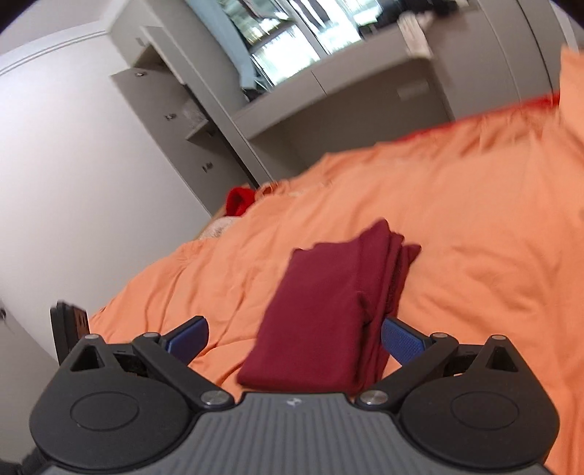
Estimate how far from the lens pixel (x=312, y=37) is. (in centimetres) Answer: 173.5 cm.
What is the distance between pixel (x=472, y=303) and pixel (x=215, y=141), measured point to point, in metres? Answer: 2.552 m.
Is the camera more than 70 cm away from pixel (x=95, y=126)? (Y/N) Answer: Y.
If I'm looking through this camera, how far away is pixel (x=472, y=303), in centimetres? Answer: 23.8 cm.
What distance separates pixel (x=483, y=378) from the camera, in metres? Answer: 0.059 m.
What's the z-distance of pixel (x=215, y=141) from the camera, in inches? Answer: 91.2 in.
